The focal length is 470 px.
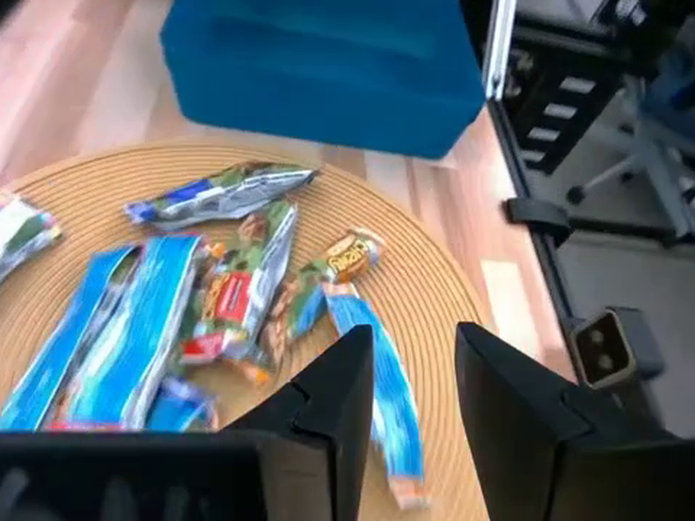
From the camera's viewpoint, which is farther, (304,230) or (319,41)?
(319,41)

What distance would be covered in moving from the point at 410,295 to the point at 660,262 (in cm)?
175.5

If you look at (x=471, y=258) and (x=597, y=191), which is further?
(x=597, y=191)

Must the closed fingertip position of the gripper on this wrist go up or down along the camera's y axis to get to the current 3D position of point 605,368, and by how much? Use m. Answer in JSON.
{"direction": "down", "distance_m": 0.051}

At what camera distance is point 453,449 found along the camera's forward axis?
0.906 ft

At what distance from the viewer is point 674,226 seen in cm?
178.6

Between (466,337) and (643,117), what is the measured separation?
5.733 feet

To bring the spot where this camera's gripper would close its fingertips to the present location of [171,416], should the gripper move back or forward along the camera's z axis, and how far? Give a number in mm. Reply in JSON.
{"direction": "forward", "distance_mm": 130}

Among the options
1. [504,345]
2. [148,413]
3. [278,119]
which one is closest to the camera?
[504,345]

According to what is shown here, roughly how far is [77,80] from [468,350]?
42.1 centimetres

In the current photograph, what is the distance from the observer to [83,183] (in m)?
0.34

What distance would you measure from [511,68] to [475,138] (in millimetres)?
206

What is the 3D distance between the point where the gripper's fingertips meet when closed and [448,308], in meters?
0.23

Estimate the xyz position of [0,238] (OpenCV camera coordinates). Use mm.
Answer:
(-196, -13, 275)

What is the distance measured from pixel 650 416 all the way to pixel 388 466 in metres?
0.17

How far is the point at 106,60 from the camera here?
413mm

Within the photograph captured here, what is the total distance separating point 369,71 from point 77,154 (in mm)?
281

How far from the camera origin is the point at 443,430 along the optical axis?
28.1 cm

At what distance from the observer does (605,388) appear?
11.76 inches

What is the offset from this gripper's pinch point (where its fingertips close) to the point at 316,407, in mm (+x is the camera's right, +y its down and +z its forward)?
(-21, 1, -42)

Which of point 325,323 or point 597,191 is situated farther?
point 597,191

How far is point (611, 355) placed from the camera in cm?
29.3

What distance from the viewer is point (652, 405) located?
28.4 cm

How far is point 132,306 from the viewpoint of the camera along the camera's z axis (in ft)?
0.86

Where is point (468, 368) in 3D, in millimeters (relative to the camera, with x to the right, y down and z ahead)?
(24, 21, 92)

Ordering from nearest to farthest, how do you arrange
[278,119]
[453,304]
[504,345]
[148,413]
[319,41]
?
[504,345] → [148,413] → [453,304] → [278,119] → [319,41]

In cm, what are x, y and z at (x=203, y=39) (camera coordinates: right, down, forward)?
(-13.3, -20.5, 44.4)
